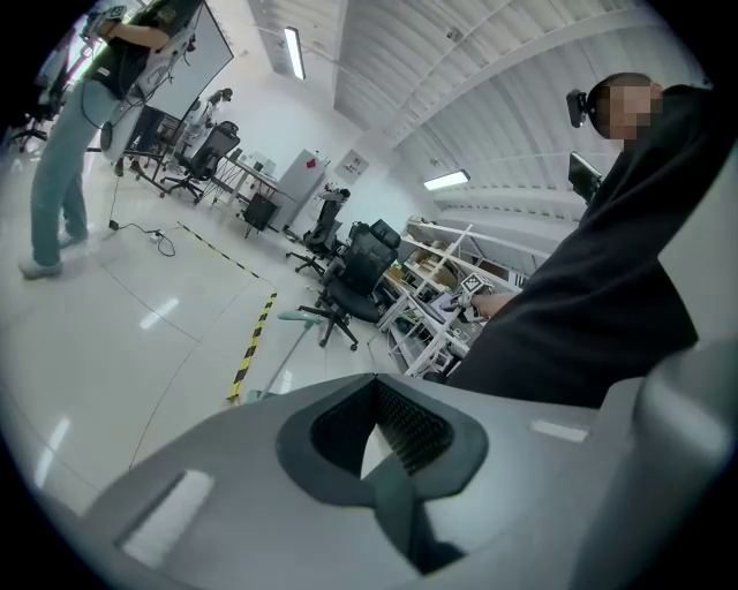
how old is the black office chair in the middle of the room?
i can't tell the chair's age from a photo.
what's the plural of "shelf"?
the plural of "shelf" is "shelves".
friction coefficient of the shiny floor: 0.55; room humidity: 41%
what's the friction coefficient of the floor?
the floor's friction coefficient is 0.55.
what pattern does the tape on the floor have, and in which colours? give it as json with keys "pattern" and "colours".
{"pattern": "diagonal stripes", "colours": ["yellow", "black"]}
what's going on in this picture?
it's a tilted fisheye view of a bright white workshop or lab, with a gripper up close, a few people, office chairs and cluttered shelves.
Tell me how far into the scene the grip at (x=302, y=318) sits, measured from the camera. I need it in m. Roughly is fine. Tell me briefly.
Close to 0.4m.
